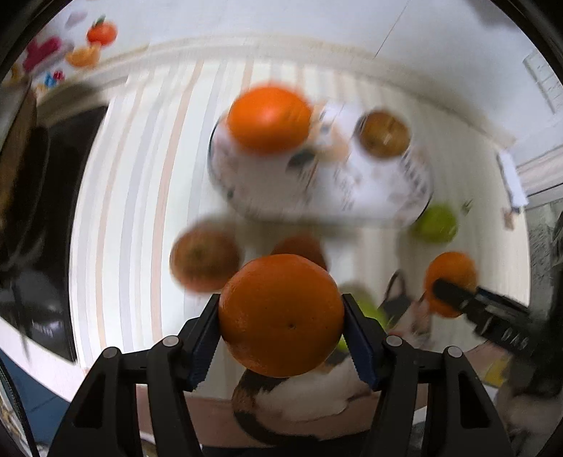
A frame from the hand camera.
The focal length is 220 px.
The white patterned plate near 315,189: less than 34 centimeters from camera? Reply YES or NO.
YES
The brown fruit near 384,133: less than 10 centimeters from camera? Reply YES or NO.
NO
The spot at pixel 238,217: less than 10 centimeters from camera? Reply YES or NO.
NO
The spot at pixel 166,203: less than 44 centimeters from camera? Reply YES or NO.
YES
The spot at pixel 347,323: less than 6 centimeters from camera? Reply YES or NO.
NO
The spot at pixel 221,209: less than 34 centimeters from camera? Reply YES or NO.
YES
